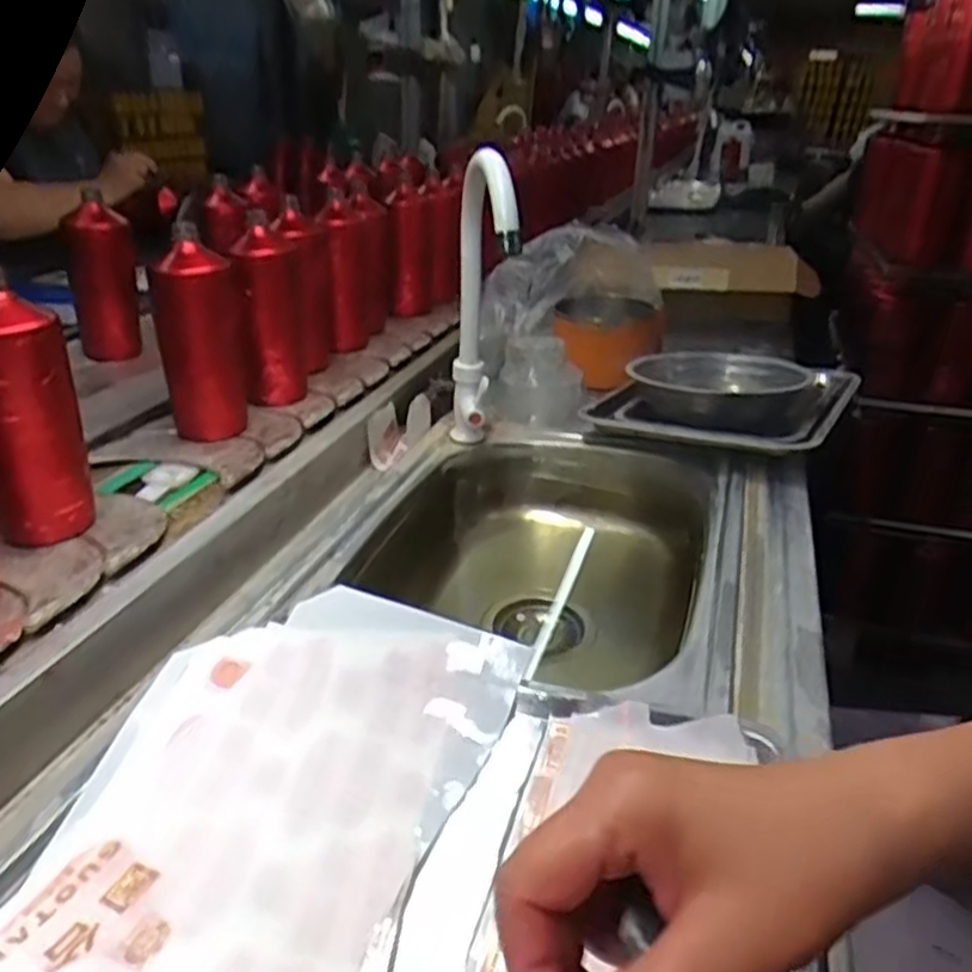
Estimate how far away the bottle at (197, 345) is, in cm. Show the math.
Edge pixels: (184, 221), (213, 442)
True size ≈ 23.1 cm
Size in pixels = sqrt((213 - 184)^2 + (442 - 221)^2) = 223 px
Focal length ≈ 810 px
Depth = focal length * true size / size in pixels = 810 * 23.1 / 223 = 83.9 cm
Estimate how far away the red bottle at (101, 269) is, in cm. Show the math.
Edge pixels: (91, 197), (118, 362)
True size ≈ 21.8 cm
Size in pixels = sqrt((118 - 91)^2 + (362 - 197)^2) = 167 px
Depth = focal length * true size / size in pixels = 810 * 21.8 / 167 = 105.7 cm
